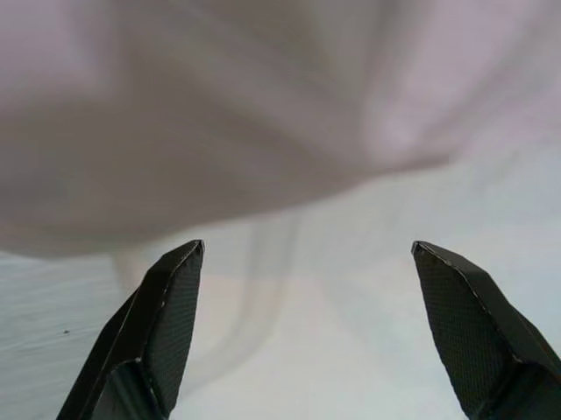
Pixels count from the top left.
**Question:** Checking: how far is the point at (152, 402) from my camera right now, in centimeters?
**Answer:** 7.0 centimeters or so.

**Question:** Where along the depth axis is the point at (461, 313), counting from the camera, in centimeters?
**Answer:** Close to 8.4 centimeters.

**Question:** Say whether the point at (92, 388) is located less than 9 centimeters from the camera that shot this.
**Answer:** yes

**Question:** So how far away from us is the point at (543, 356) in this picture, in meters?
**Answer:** Estimated at 0.065 meters.

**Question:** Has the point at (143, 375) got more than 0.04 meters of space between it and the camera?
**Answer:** yes

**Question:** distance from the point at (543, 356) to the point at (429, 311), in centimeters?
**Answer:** Around 3.9 centimeters, point to point.

